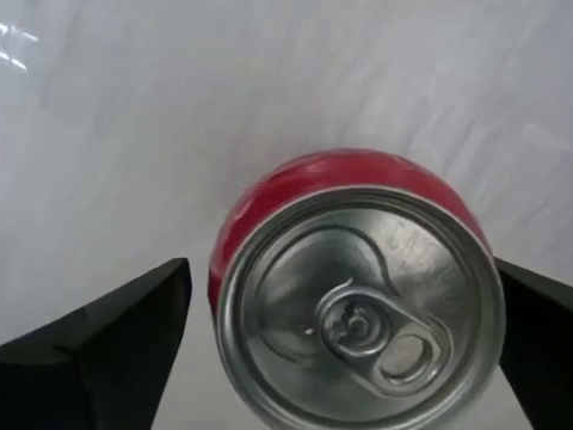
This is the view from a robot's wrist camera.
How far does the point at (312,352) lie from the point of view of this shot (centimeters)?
8.4 cm

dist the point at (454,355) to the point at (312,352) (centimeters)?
3.0 cm

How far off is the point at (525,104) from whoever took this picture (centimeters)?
18.3 cm

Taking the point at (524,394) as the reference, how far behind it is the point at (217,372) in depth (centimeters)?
12.8 cm

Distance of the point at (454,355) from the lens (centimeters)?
8.2 cm

